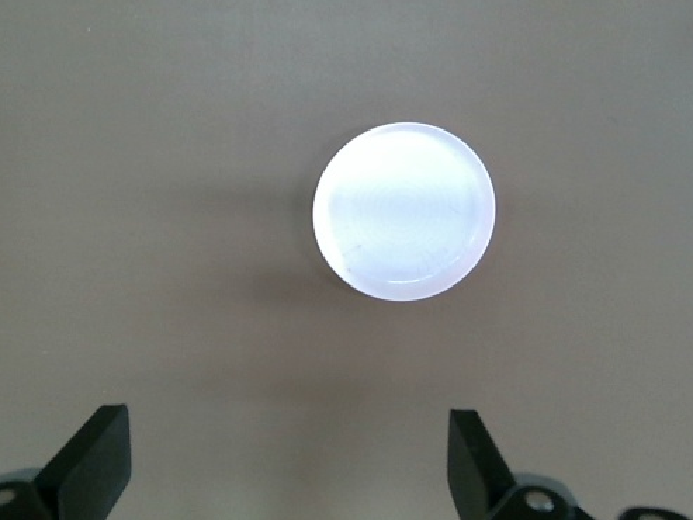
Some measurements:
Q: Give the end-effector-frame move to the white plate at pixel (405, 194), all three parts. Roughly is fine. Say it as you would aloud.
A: Ninety-three millimetres to the right, forty-four millimetres up, four hundred six millimetres forward.
